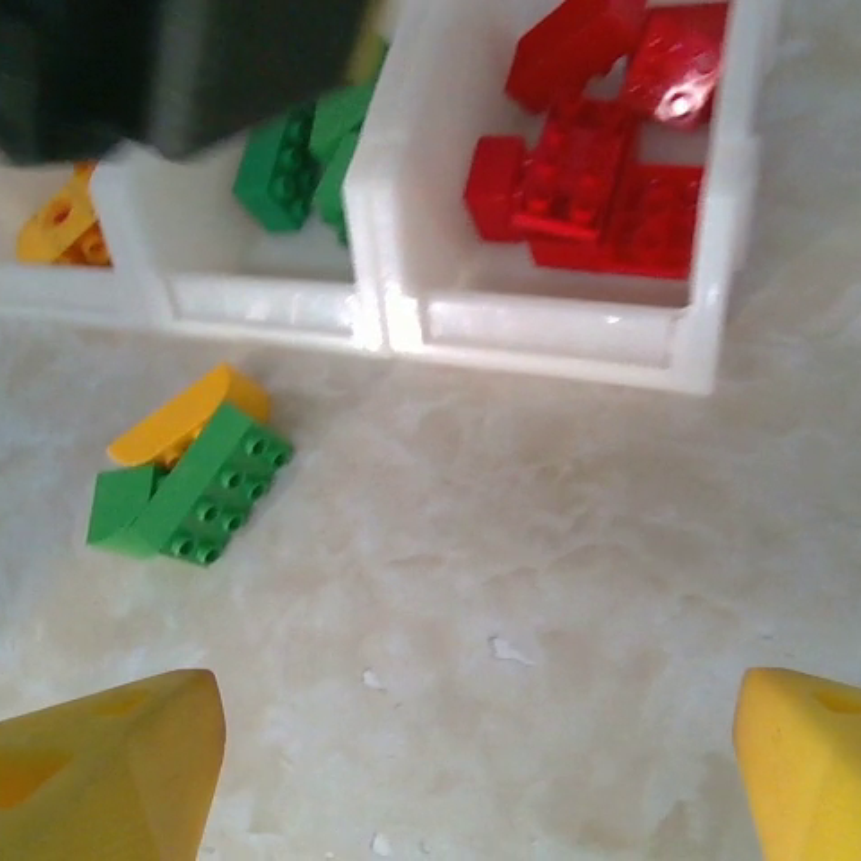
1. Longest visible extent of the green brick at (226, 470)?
It's about 6.2 cm long.
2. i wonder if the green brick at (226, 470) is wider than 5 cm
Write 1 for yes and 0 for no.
0
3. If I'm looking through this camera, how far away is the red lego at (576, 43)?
That's 28.4 cm.
